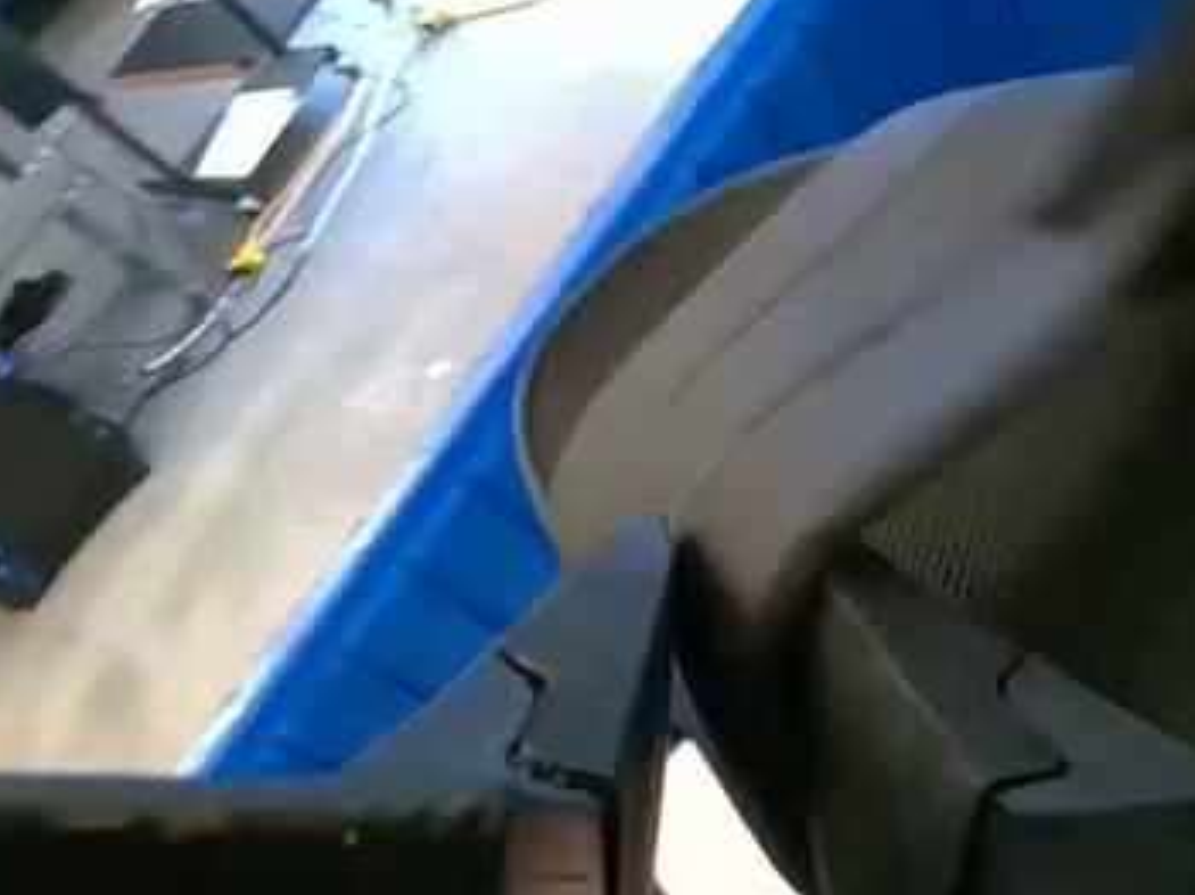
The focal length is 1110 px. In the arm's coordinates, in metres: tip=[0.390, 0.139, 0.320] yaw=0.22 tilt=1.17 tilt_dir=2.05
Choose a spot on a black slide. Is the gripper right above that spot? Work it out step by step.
Black slide: pixel (701, 520)
Going straight down, the gripper lands at: (726, 569)
Offset right in the image ≈ -0.001 m
Offset up in the image ≈ 0.002 m
Image right, in the arm's axes = (cos(yaw), sin(yaw)) = (cos(0.22), sin(0.22)) = (0.976, 0.218)
Image up, in the arm's axes = (-sin(yaw), cos(yaw)) = (-0.218, 0.976)
Move = offset right · image right + offset up · image up = -0.001 · (0.976, 0.218) + 0.002 · (-0.218, 0.976) = (-0.001, 0.002) m
Target = tip + move = (0.390, 0.139) + (-0.001, 0.002) = (0.389, 0.141) m
Length of the move = √((-0.001)² + 0.002²) = 0.002 m
Lined up (within 0.02 m)? 0.002 < 0.02, so yes
